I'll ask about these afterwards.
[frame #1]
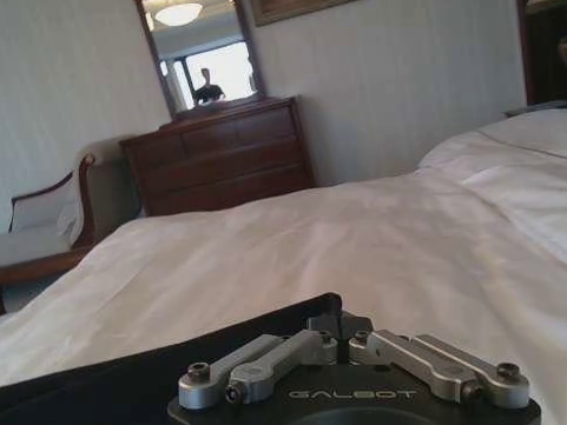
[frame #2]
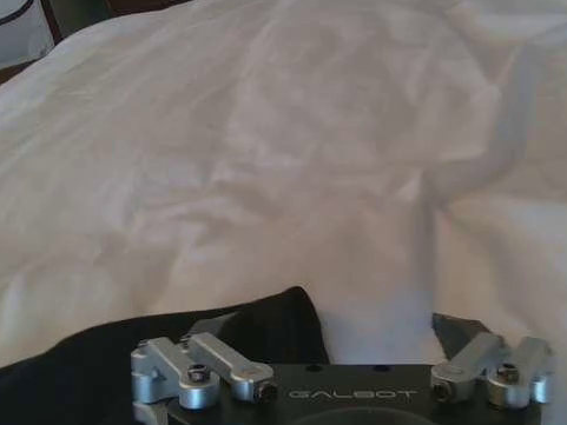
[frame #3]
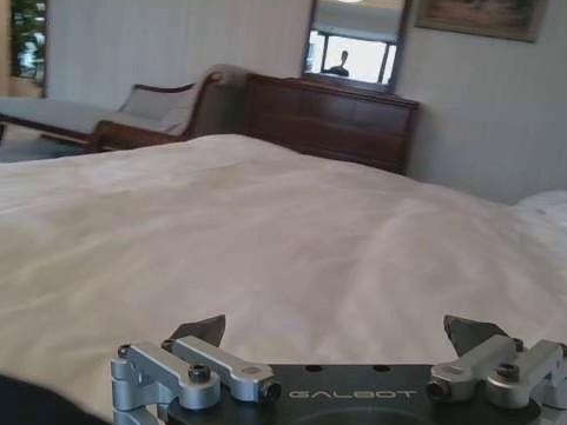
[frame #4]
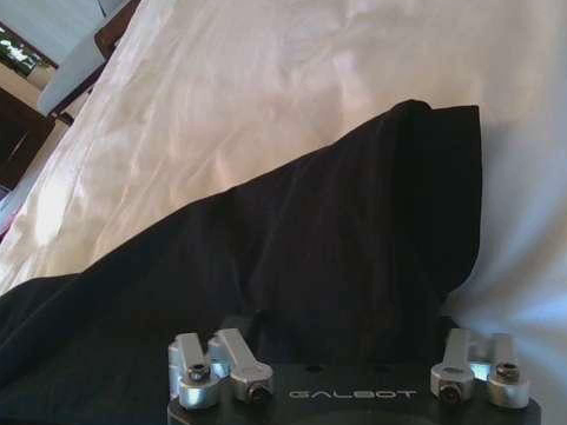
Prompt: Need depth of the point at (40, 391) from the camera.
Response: 0.31 m.

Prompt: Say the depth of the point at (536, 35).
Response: 0.22 m.

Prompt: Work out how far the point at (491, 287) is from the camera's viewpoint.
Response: 0.18 m.

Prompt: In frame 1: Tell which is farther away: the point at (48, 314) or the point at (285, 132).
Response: The point at (285, 132).

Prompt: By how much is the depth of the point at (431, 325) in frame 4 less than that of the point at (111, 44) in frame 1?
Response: 3.17 m.

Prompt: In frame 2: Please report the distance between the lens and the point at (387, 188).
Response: 0.31 m.

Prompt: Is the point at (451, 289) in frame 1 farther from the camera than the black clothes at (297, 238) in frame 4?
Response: Yes.

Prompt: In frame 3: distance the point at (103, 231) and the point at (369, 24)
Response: 3.12 m.

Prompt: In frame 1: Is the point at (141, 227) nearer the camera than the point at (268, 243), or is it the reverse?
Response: The point at (268, 243).

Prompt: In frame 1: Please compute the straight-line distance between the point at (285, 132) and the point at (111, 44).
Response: 1.47 m.

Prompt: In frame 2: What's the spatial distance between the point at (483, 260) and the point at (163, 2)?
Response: 2.97 m.

